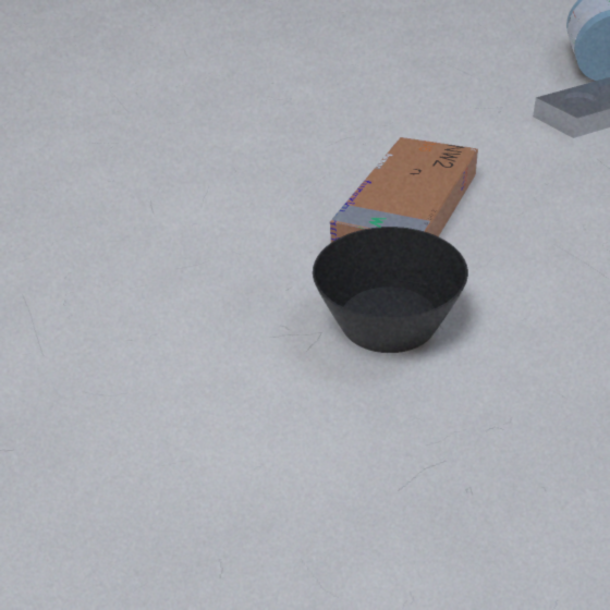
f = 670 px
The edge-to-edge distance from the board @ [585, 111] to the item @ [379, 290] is 21 centimetres.
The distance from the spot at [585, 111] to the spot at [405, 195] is 18 centimetres.
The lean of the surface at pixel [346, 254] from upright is 20°.
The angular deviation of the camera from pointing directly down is 51°.
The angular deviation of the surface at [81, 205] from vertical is 90°.
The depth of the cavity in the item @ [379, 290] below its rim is 3 centimetres.
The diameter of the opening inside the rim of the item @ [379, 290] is 7 centimetres.
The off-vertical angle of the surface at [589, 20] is 45°.
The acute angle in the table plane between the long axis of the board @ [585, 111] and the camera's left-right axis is 24°.
